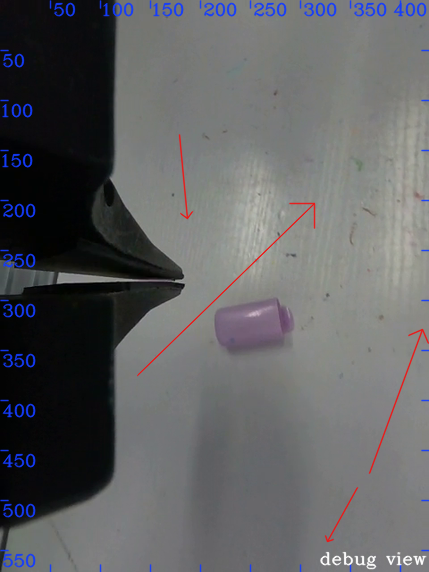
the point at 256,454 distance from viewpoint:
21 centimetres
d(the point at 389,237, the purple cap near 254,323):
9 centimetres
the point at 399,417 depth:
19 centimetres
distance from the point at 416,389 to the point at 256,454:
10 centimetres
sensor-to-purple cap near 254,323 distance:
20 centimetres
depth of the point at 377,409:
19 centimetres
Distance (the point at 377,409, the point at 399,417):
1 centimetre
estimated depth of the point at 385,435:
19 centimetres
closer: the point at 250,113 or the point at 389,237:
The point at 389,237
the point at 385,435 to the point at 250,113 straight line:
22 centimetres
